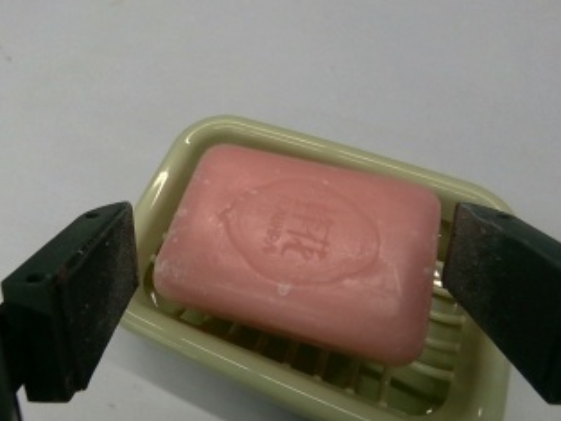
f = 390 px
Query: Which one is less deep in the scene, the small gap visible near (339,364) or the dish near (309,147)?
Result: the small gap visible
Query: What's the 3D distance the dish near (309,147) to the surface at (486,393)?
Result: approx. 3.6 in
Query: I want to know how far the surface at (445,154) is from the camera.
Result: approx. 6.9 in
Query: Quick check: how far is the surface at (445,154) from the small gap visible near (339,364)?
Result: approx. 4.2 in
Query: Range to the surface at (334,337)?
Result: approx. 4.1 in
Query: Judge whether the surface at (436,199) lies more than 2.5 in away from the camera. Reply YES or NO.
Result: YES
